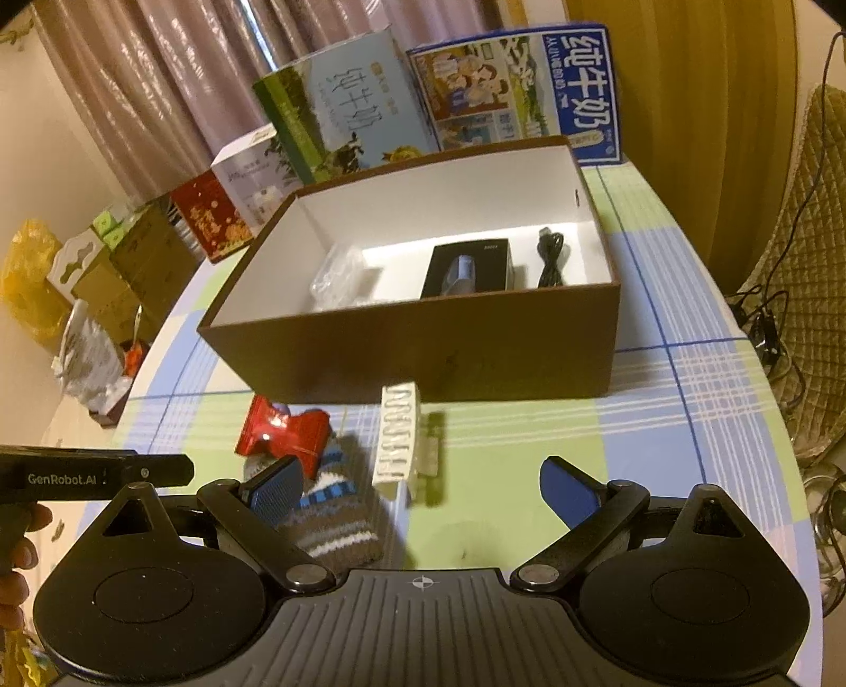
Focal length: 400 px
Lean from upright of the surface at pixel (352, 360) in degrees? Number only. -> 0
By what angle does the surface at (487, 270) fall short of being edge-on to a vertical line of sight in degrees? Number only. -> 87
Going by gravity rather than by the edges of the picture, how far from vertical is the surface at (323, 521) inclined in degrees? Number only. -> 74
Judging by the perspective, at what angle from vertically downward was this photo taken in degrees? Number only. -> 44
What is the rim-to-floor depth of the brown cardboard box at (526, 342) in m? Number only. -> 0.116
